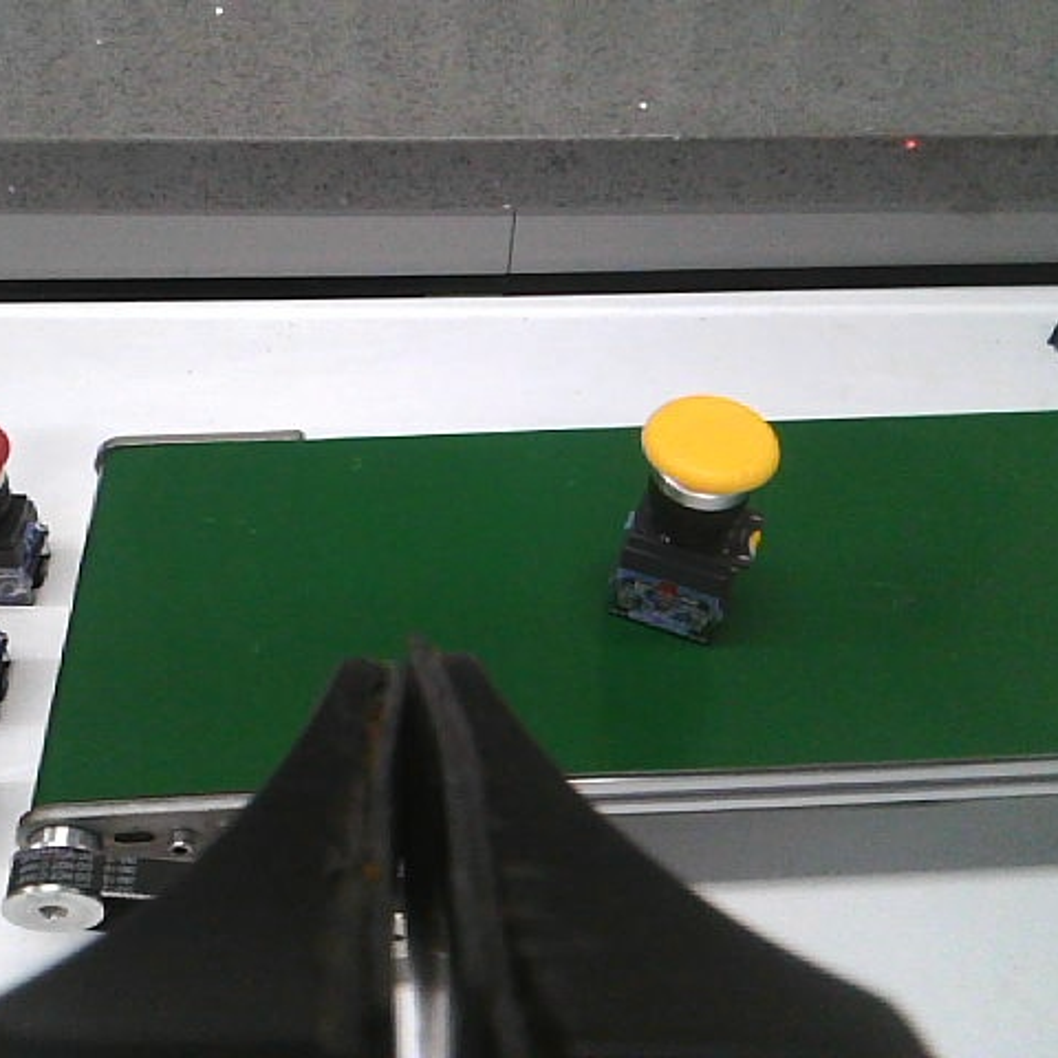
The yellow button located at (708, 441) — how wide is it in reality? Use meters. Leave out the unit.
0.037
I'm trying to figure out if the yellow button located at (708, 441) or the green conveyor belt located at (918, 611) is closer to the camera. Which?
yellow button
